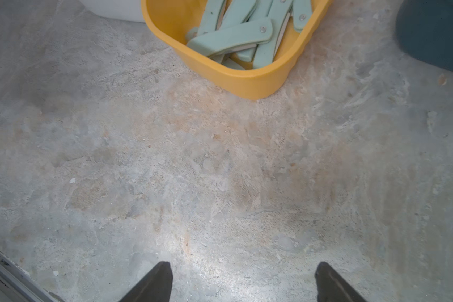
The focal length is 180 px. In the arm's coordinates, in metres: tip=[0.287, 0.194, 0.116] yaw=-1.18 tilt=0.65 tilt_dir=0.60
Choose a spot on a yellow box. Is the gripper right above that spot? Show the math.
Yellow box: pixel (242, 78)
Going straight down, the gripper lands at: (257, 233)
Error right in the picture ≈ -0.006 m
Error up in the picture ≈ 0.128 m
Picture right, in the arm's axes = (cos(yaw), sin(yaw)) = (cos(-1.18), sin(-1.18)) = (0.381, -0.925)
Picture up, in the arm's axes = (-sin(yaw), cos(yaw)) = (0.925, 0.381)
Move = error right · picture right + error up · picture up = -0.006 · (0.381, -0.925) + 0.128 · (0.925, 0.381) = (0.116, 0.054) m
Target = tip + move = (0.287, 0.194) + (0.116, 0.054) = (0.403, 0.248) m
Distance to move = √(0.116² + 0.054²) = 0.128 m
Lined up (within 0.02 m)? 0.128 ≥ 0.02, so no
